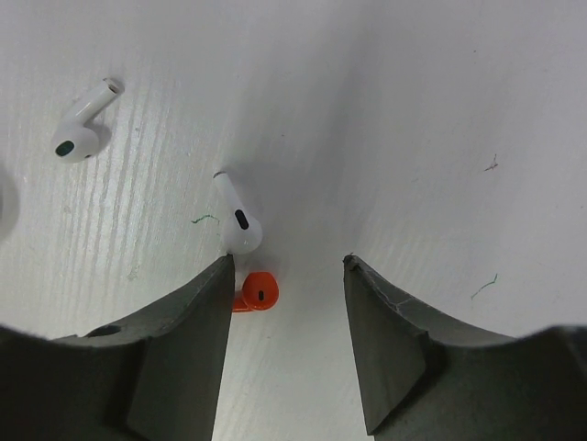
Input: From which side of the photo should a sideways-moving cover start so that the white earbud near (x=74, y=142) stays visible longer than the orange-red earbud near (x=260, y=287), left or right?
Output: Right
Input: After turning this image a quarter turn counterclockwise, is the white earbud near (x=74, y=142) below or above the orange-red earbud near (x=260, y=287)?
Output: Below
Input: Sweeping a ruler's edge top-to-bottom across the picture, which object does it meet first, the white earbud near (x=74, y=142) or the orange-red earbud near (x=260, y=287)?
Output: The white earbud
